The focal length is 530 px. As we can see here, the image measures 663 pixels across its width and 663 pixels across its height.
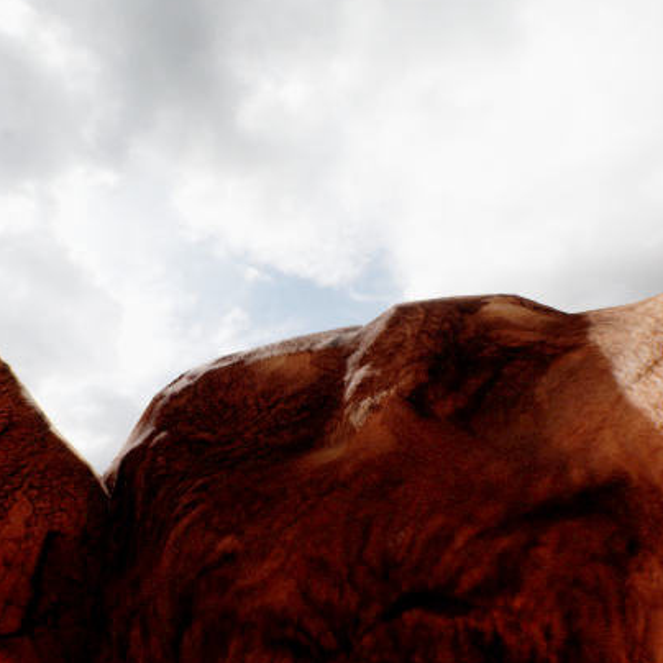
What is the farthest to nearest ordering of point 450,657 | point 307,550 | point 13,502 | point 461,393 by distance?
1. point 13,502
2. point 461,393
3. point 307,550
4. point 450,657

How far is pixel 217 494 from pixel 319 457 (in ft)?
6.91

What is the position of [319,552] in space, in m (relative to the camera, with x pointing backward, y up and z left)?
(-7.20, -3.16, 0.20)

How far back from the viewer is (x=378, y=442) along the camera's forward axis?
8191mm

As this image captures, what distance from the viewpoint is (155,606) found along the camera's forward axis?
860 centimetres

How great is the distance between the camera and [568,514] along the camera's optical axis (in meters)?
6.48

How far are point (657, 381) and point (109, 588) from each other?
1015 centimetres

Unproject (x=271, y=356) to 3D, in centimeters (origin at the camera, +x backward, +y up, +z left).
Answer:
(-1240, -67, 148)

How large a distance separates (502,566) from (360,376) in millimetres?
4499

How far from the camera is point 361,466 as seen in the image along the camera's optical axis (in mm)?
8075

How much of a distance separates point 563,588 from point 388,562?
1912 millimetres

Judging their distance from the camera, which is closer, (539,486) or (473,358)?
(539,486)

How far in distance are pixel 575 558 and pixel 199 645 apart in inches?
212

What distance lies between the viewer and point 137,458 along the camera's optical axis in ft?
38.2

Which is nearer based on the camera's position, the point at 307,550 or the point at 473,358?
the point at 307,550

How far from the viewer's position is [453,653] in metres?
5.42

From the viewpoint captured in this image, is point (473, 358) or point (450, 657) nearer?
point (450, 657)

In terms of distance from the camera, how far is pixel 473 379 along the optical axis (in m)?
8.70

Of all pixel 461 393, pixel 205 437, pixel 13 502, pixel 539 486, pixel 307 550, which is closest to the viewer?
pixel 539 486

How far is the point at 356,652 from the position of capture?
5.99 metres

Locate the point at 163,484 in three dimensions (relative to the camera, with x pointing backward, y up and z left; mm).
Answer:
(-10734, -3358, 3666)

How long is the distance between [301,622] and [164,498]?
4.94 meters

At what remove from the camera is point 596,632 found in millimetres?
5178
